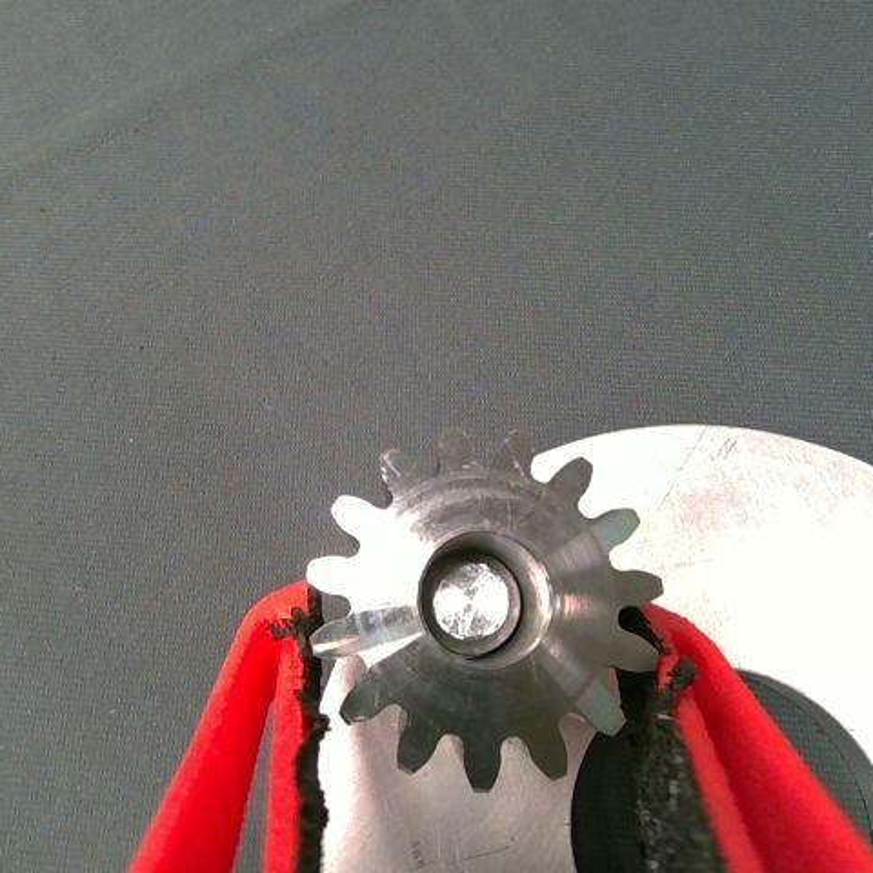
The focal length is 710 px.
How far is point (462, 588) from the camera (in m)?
0.081
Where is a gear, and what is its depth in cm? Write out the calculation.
Pixel: (484, 590)
Edges: (477, 790), (488, 463)
Size in pixels = √((488 − 477)² + (790 − 463)²) = 327 px
Actual size ≈ 3.7 cm
Distance = focal length × actual size ÷ size in pixels = 710 × 3.7 ÷ 327 = 8.0 cm
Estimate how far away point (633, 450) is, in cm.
12.8
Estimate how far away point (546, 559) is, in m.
0.080
